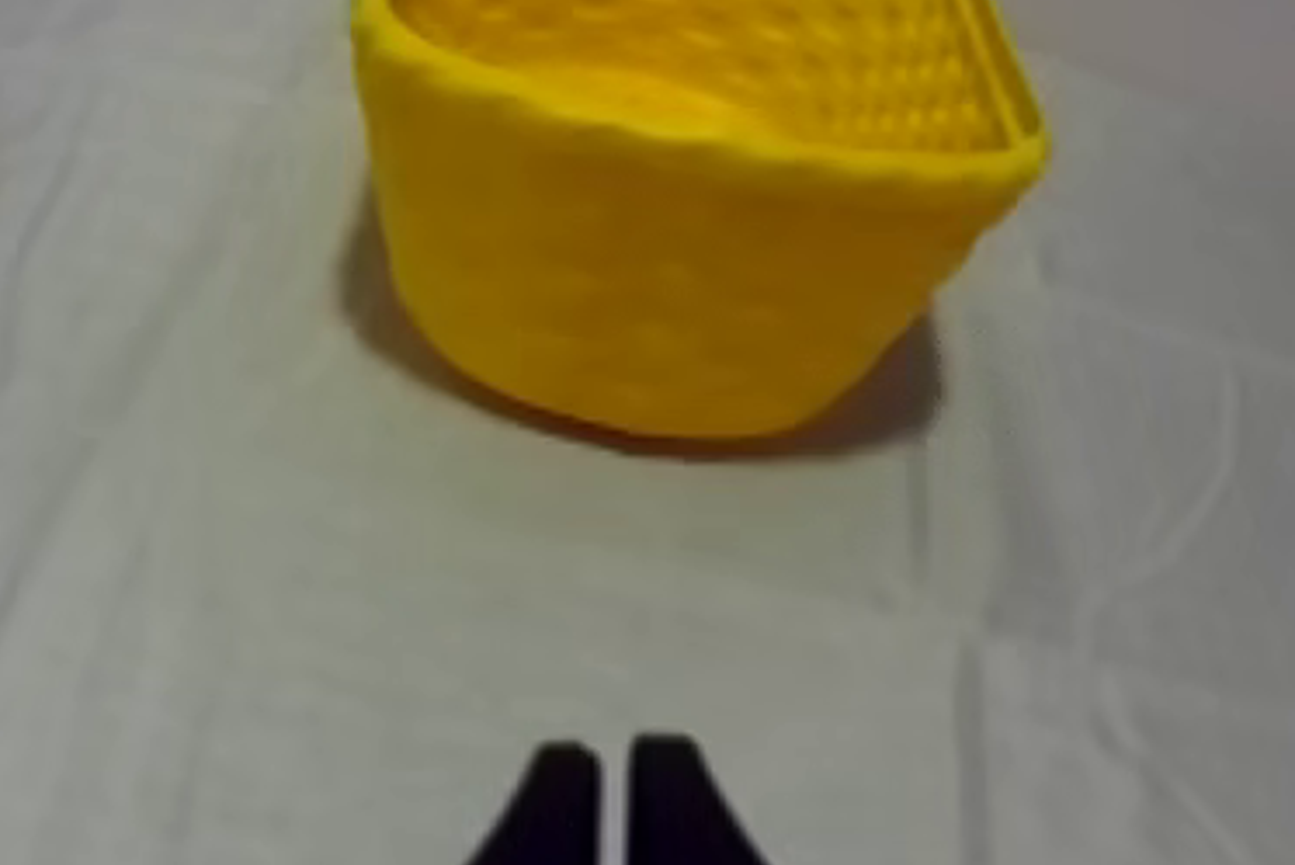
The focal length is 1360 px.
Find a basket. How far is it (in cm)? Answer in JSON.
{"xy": [682, 154], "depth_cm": 28.7}
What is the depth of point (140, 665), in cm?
29.2
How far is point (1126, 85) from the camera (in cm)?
62.1
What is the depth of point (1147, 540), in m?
0.399
